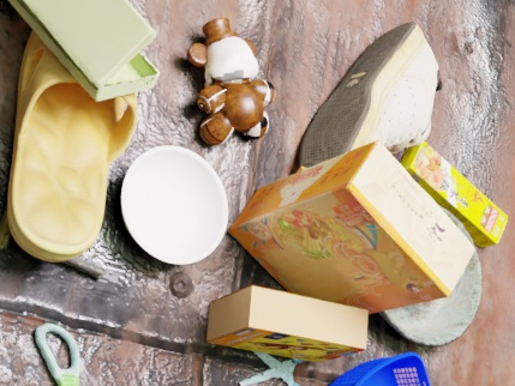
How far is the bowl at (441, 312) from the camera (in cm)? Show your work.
Edge pixels: (380, 315), (477, 249)
True size ≈ 12.8 cm
Apparent size = √((477 − 380)² + (315 − 249)²) = 117 px
Focal length ≈ 1100 px
Distance = focal length × true size ÷ apparent size = 1100 × 12.8 ÷ 117 = 120.3 cm
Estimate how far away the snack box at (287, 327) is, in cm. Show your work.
Edge pixels: (208, 310), (368, 338)
True size ≈ 15.5 cm
Apparent size = √((368 − 208)² + (338 − 310)²) = 162 px
Distance = focal length × true size ÷ apparent size = 1100 × 15.5 ÷ 162 = 105.2 cm
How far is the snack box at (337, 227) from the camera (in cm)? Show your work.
Edge pixels: (300, 169), (429, 301)
True size ≈ 17.5 cm
Apparent size = √((429 − 300)² + (301 − 169)²) = 185 px
Distance = focal length × true size ÷ apparent size = 1100 × 17.5 ÷ 185 = 104.1 cm
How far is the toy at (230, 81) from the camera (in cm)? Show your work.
Edge pixels: (224, 17), (242, 136)
True size ≈ 11.7 cm
Apparent size = √((242 − 224)² + (136 − 17)²) = 120 px
Distance = focal length × true size ÷ apparent size = 1100 × 11.7 ÷ 120 = 107.2 cm
